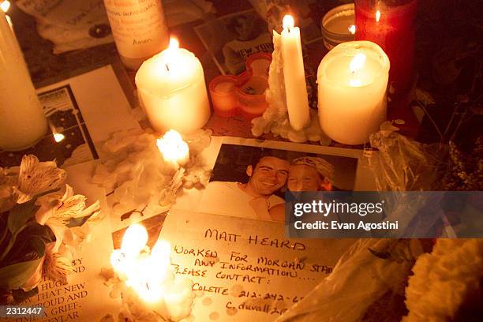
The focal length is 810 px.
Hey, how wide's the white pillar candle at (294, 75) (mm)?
approx. 24 mm
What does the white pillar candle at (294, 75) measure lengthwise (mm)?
approx. 128 mm
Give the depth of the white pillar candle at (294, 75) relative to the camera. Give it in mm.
approx. 907 mm
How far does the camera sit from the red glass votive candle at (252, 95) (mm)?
approx. 982 mm
